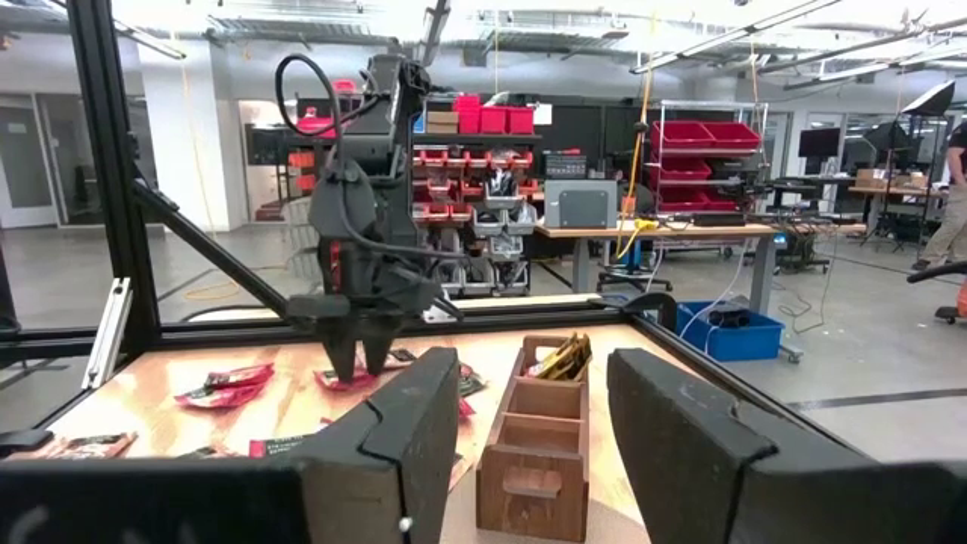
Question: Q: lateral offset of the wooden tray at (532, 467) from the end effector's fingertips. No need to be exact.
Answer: Looks like 0.02 m right.

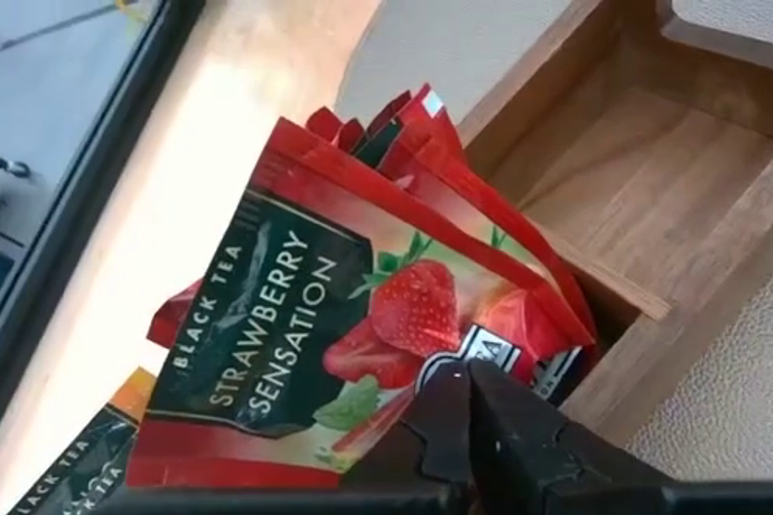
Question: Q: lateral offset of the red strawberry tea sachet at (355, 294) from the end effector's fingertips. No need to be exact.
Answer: Looks like 0.02 m left.

